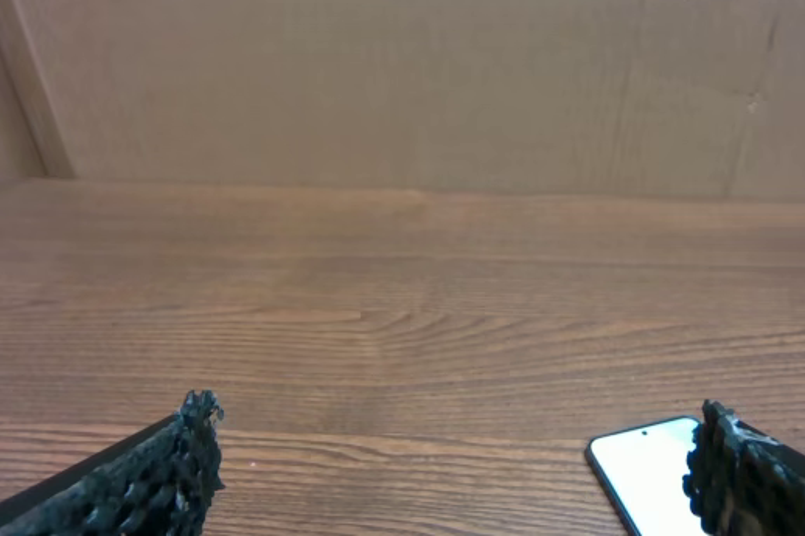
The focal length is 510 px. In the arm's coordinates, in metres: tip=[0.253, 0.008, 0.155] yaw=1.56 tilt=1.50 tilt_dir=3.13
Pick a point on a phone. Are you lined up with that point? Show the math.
Phone: pixel (637, 457)
Going straight down, the gripper lands: below the picture
Error right in the picture ≈ 0.106 m
Error up in the picture ≈ 0.123 m
Picture right, in the arm's axes = (cos(yaw), sin(yaw)) = (cos(1.56), sin(1.56)) = (0.011, 1.000)
Picture up, in the arm's axes = (-sin(yaw), cos(yaw)) = (-1.000, 0.011)
Move = error right · picture right + error up · picture up = 0.106 · (0.011, 1.000) + 0.123 · (-1.000, 0.011) = (-0.122, 0.107) m
New position = tip + move = (0.253, 0.008) + (-0.122, 0.107) = (0.131, 0.115) m
Length of the move = √((-0.122)² + 0.107²) = 0.162 m
Lined up (within 0.02 m)? 0.162 ≥ 0.02, so no
